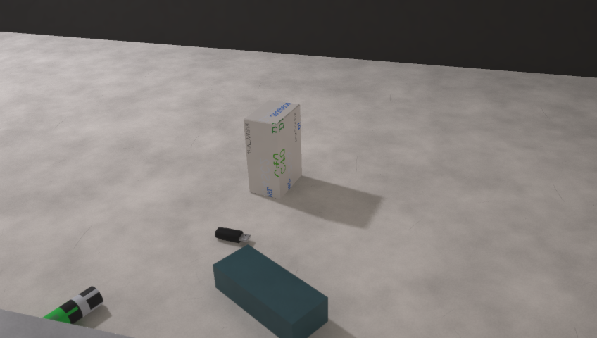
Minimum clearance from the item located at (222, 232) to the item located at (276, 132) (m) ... 0.061
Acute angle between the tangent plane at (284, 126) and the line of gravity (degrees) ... 0
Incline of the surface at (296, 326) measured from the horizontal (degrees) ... 89
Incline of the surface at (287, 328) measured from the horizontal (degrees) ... 90
